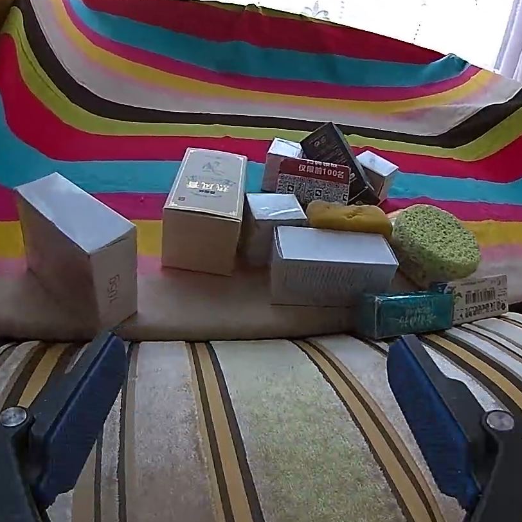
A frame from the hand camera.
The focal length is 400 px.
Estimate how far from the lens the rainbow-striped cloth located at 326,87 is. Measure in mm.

It's roughly 702 millimetres from the lens.

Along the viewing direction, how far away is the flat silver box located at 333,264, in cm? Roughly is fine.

Roughly 25 centimetres.

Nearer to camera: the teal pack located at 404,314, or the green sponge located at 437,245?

That's the teal pack.

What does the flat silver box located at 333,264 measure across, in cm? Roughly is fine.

Something like 5 centimetres.

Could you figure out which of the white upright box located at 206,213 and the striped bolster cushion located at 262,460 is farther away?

The white upright box is the farther one.

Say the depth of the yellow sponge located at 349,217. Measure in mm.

Roughly 274 millimetres from the viewpoint.

